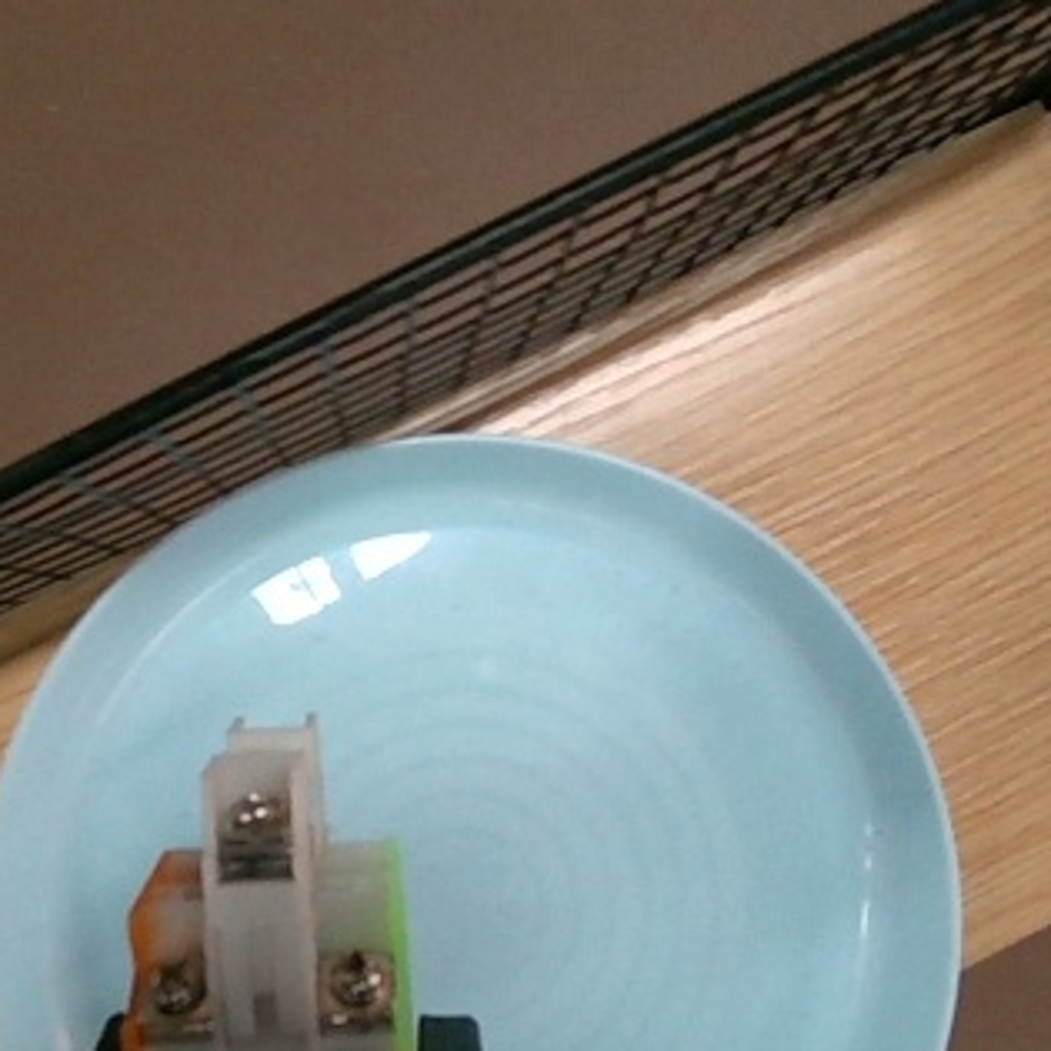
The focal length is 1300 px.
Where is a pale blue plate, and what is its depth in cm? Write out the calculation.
Position in the image: (648, 772)
Opposite edges: (12, 750), (957, 887)
Size in the image = sqrt((957 - 12)^2 + (887 - 750)^2) = 955 px
True size ≈ 18.0 cm
Distance from the camera = focal length * true size / size in the image = 1300 * 18.0 / 955 = 24.5 cm
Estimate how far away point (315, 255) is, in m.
0.417
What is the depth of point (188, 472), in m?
0.218
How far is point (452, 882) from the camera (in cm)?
25.7
